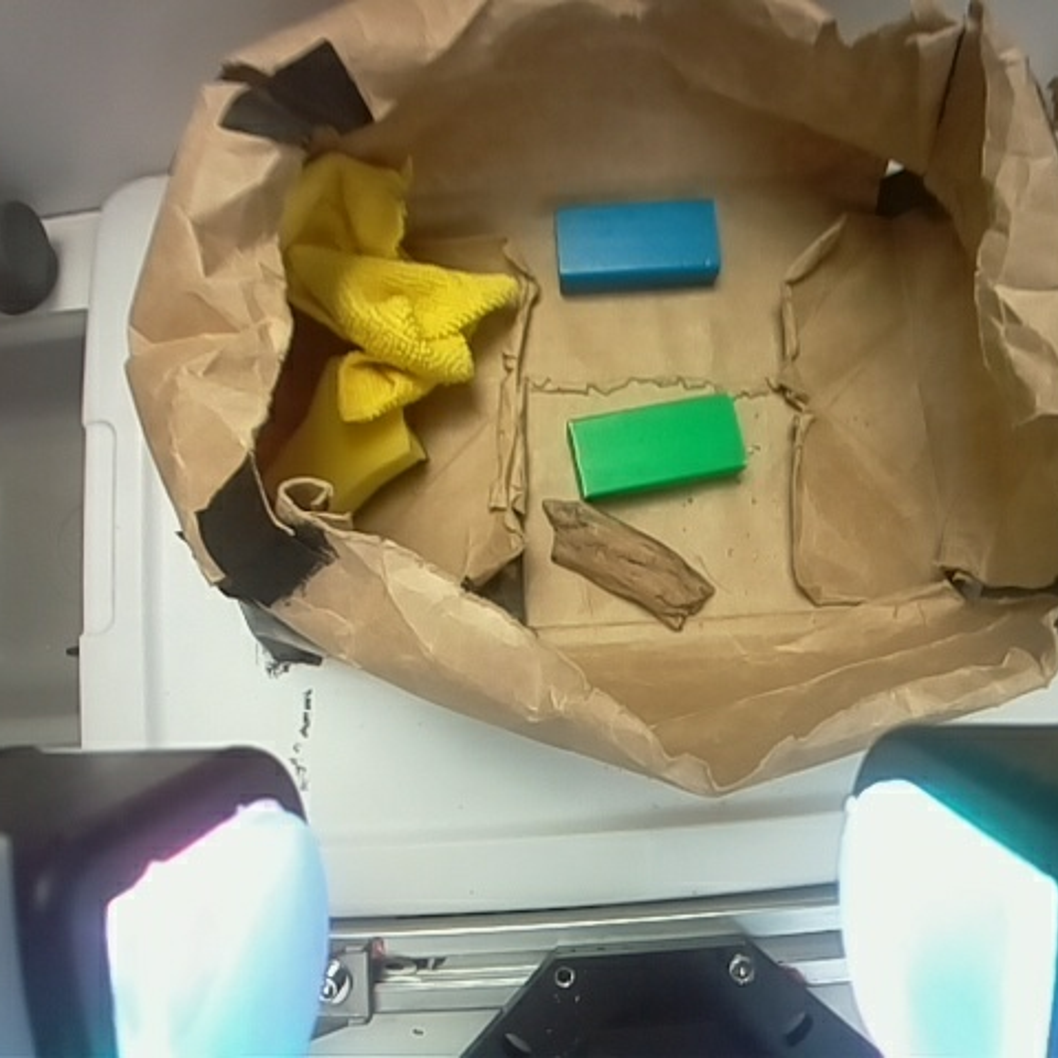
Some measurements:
Looking at this photo, what's the depth of the blue block, in mm? Digits only.
=> 272
Teleop here, how wide is the blue block so I can set the jaws, in mm? Digits only.
=> 34
Next: overall length of the blue block. In mm, please. Digits only.
=> 60
